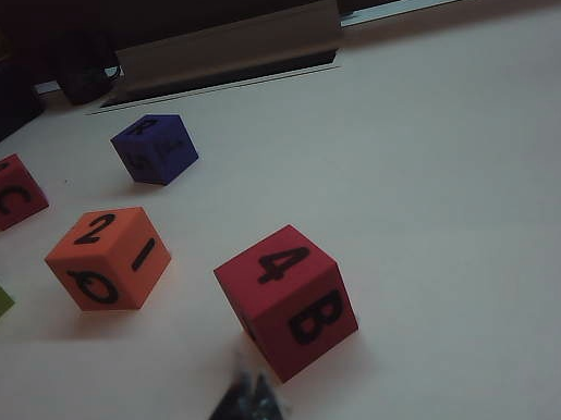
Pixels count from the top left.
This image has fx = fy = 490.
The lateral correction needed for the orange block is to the left.
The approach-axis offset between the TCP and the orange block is 18.7 cm.
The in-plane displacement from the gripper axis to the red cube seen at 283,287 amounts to 0.1 cm to the left and 8.4 cm down.
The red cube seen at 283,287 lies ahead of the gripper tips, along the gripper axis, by 12.0 cm.
